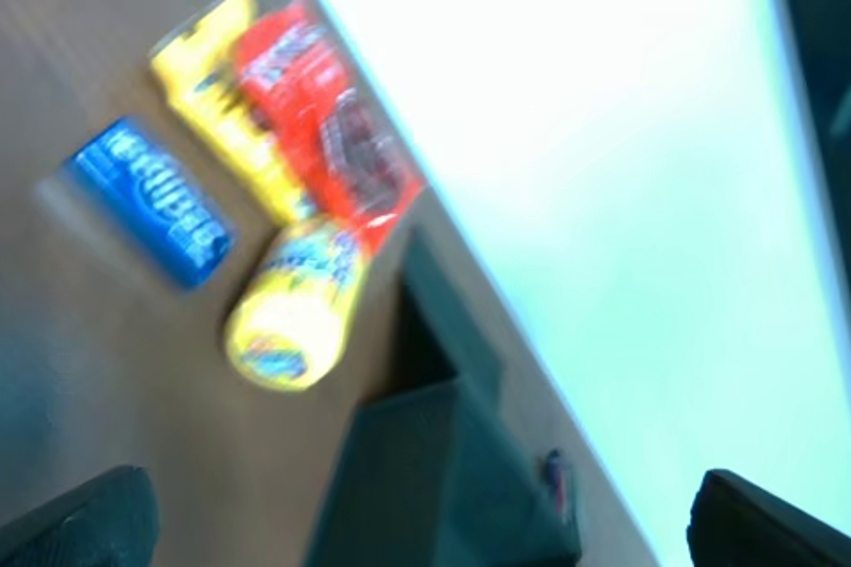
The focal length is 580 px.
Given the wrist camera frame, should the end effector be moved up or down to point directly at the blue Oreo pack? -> up
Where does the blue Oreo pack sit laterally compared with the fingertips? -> left by 5.0 in
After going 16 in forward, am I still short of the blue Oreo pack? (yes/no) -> no
